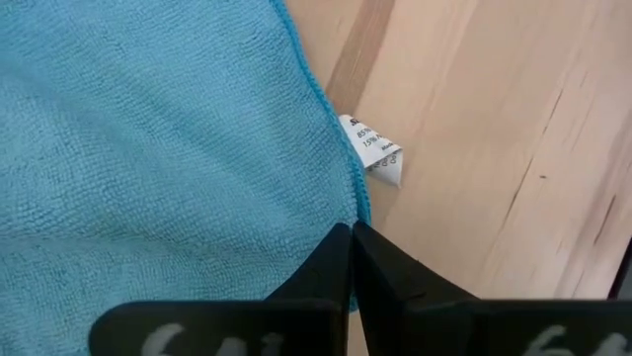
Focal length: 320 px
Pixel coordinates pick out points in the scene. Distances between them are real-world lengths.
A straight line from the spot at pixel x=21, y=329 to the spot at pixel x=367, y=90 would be 16.0 centimetres long.
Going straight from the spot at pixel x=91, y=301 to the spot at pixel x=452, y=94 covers 16.7 centimetres.
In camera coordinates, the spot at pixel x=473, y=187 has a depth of 13.8 centimetres.
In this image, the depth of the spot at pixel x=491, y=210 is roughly 13.8 centimetres.
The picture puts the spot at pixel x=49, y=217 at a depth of 11.2 centimetres.
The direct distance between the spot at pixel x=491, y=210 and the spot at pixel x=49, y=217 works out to 17.2 centimetres.
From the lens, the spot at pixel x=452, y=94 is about 13.9 centimetres away.
